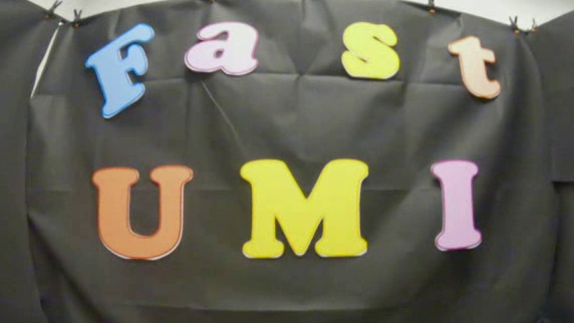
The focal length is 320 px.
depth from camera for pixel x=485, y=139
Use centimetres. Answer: 89.9
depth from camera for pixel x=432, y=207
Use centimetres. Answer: 86.4
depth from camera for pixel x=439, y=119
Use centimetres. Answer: 91.3
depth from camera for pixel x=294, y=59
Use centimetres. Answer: 93.8
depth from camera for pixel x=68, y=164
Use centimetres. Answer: 86.9
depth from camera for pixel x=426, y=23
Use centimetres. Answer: 98.4
